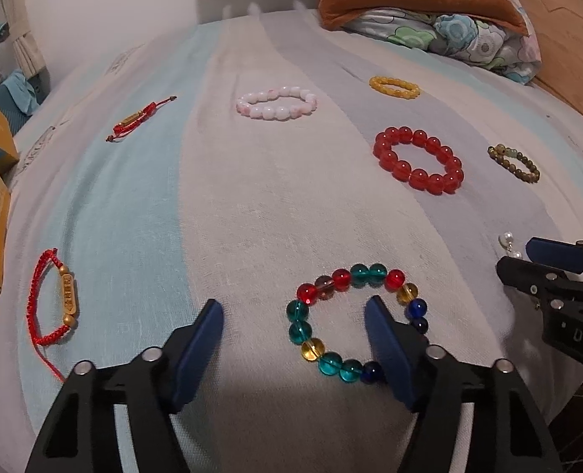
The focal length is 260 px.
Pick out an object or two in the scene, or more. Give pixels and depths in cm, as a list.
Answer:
- striped bedsheet [252,225]: 14.3 cm

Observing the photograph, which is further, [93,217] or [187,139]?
[187,139]

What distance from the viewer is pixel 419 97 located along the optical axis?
260 mm

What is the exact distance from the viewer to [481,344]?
0.10m

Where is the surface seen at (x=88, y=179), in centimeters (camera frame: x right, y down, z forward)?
(-18.8, -5.4, 18.1)

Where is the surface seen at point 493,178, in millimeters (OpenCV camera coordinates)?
(176, -52, 170)

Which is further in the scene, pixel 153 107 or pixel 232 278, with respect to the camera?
pixel 153 107

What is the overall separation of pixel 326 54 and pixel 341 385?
522 mm

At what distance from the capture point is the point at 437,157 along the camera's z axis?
0.18 m

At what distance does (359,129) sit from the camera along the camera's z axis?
203mm

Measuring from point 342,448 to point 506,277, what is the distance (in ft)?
0.42

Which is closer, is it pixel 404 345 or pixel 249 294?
pixel 404 345

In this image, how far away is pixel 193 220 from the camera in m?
0.15

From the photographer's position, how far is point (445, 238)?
13.6 cm

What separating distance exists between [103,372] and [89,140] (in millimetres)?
315

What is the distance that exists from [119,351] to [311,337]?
0.10 metres

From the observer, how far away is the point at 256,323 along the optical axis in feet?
0.36

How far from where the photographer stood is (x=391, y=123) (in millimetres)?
213
